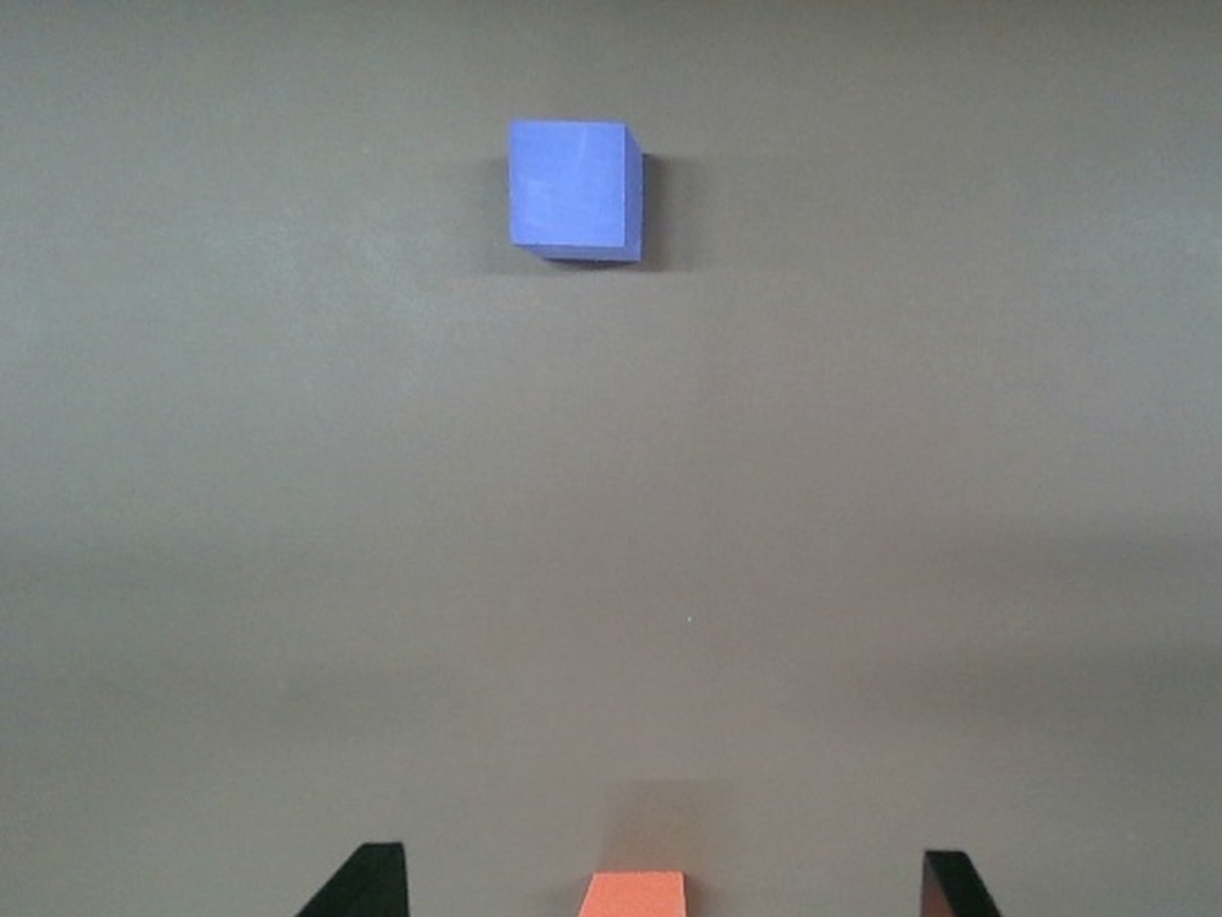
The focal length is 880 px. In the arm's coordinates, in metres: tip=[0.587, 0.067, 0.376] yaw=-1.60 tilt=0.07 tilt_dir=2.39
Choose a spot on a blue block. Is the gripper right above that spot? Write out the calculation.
Blue block: pixel (575, 170)
Where the gripper would land: (736, 538)
Gap right in the image ~ -0.078 m
Gap up in the image ~ 0.199 m
Image right, in the arm's axes = (cos(yaw), sin(yaw)) = (cos(-1.60), sin(-1.60)) = (-0.029, -1.000)
Image up, in the arm's axes = (-sin(yaw), cos(yaw)) = (1.000, -0.029)
Move = gap right * image right + gap up * image up = -0.078 * (-0.029, -1.000) + 0.199 * (1.000, -0.029) = (0.201, 0.072) m
New position = tip + move = (0.587, 0.067) + (0.201, 0.072) = (0.788, 0.139) m
Length of the move = sqrt(0.201**2 + 0.072**2) = 0.214 m
Lined up (within 0.02 m)? 0.214 >= 0.02, so no
